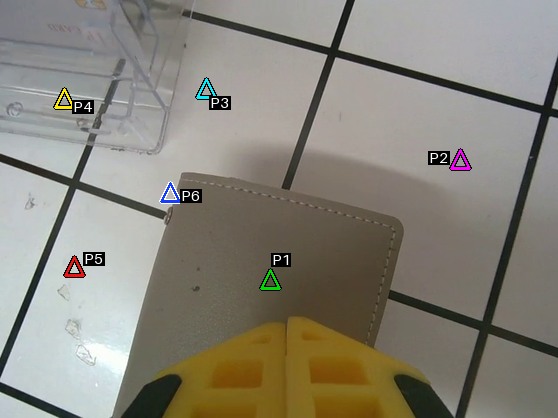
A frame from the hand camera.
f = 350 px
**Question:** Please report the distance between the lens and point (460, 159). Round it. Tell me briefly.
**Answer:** Maybe 6 in.

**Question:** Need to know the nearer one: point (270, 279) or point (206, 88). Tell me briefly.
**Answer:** Point (270, 279), it seems.

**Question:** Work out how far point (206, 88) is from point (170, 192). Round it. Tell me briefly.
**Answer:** Estimated: 2 in.

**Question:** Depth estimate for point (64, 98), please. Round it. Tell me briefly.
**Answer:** 7 in.

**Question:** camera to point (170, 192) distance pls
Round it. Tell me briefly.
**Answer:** 6 in, roughly.

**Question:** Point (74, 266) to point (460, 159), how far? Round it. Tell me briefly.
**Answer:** approx 7 in

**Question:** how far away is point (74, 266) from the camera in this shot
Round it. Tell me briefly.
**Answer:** 6 in, roughly.

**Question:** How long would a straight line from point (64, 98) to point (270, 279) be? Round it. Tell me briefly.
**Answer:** Roughly 6 in in a straight line.

